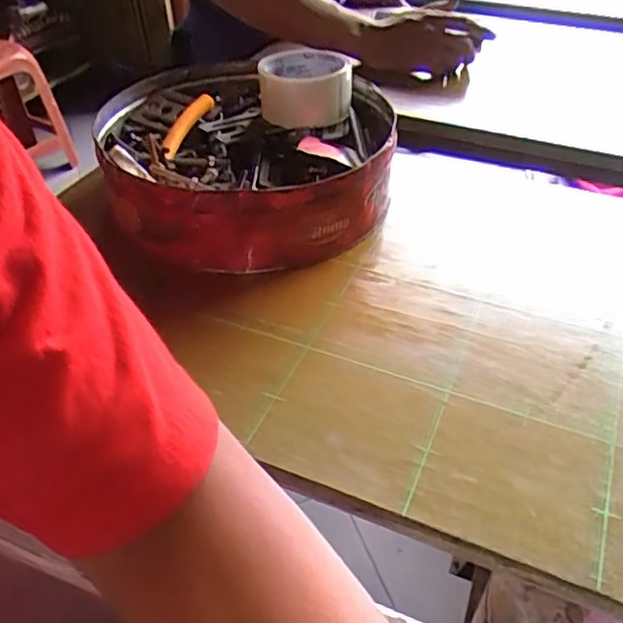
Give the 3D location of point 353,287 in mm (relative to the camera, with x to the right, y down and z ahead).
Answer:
(33, -19, 484)

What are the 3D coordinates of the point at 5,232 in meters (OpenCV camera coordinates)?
(-0.100, -0.026, 0.202)

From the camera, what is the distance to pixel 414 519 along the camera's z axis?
13.31 inches

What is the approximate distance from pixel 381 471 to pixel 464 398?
8.2 centimetres

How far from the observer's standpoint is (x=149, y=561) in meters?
0.228

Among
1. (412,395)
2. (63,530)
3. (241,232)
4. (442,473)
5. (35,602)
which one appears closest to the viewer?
(63,530)

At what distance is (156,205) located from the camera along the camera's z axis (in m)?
0.478

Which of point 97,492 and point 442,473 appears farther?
point 442,473

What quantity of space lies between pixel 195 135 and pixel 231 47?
0.308 m

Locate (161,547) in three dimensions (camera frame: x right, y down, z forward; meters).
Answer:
(-0.055, 0.086, 0.226)

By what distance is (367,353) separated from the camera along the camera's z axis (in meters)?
0.433

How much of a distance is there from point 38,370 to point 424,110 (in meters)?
0.689

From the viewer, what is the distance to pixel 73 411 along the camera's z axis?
211mm

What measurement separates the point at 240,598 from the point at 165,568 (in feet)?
0.103

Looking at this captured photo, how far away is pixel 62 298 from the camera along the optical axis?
214mm

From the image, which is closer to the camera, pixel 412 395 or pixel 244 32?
pixel 412 395

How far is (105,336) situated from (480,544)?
0.736ft

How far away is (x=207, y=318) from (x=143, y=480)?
0.239 meters

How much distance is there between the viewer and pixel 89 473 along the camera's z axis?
21.6 cm

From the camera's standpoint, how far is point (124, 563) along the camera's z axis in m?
0.230

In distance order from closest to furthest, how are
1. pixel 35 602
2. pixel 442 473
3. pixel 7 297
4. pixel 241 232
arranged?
pixel 7 297, pixel 35 602, pixel 442 473, pixel 241 232

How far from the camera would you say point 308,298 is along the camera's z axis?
47.5 centimetres

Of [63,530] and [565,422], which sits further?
[565,422]
